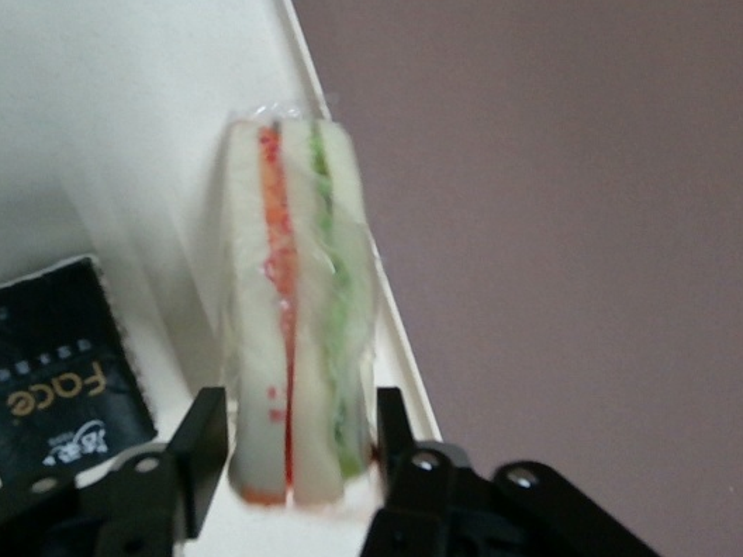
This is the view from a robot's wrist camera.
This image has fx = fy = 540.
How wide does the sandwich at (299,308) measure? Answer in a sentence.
The breadth of the sandwich at (299,308) is about 4.9cm.

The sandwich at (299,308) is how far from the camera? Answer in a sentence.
Looking through the camera, the sandwich at (299,308) is about 16.6cm away.

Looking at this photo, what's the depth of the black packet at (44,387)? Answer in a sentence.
Relative to the camera, the black packet at (44,387) sits at a depth of 19.1cm.

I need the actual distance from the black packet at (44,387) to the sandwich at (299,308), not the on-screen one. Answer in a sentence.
The sandwich at (299,308) lies at a distance from the black packet at (44,387) of about 10.1cm.

